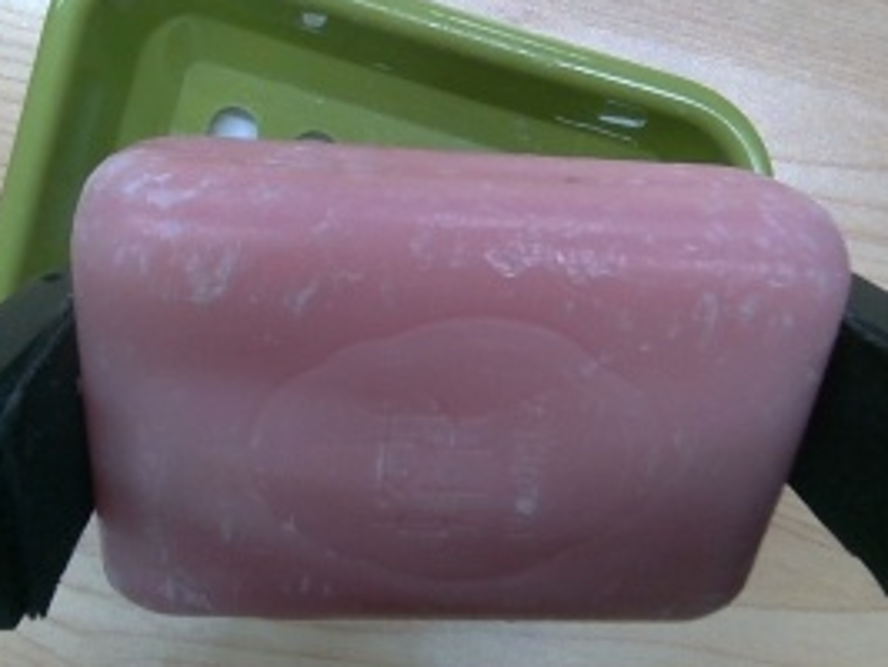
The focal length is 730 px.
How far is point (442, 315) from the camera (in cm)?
6.6
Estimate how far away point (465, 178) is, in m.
0.067
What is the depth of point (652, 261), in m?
0.066
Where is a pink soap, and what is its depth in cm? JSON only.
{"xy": [455, 365], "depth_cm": 6.7}
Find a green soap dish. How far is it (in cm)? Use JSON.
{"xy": [205, 35], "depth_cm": 14.2}
